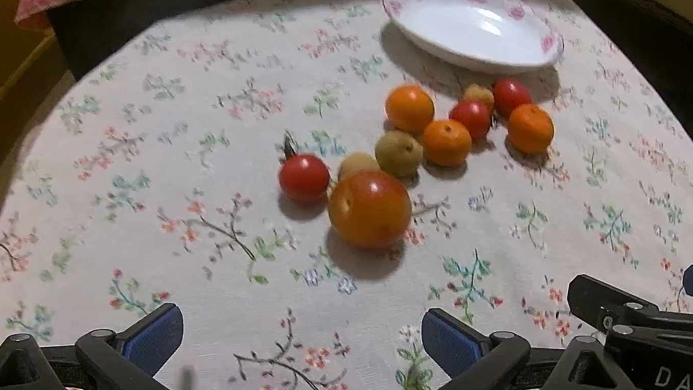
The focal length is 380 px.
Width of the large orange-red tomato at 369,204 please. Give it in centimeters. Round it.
4 cm.
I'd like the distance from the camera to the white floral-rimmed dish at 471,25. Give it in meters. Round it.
0.33 m.
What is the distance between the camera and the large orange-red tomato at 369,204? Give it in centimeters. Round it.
18 cm.
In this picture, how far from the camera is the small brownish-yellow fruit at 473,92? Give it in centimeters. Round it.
25 cm.
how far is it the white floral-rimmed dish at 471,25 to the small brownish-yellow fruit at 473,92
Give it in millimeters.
141 mm.
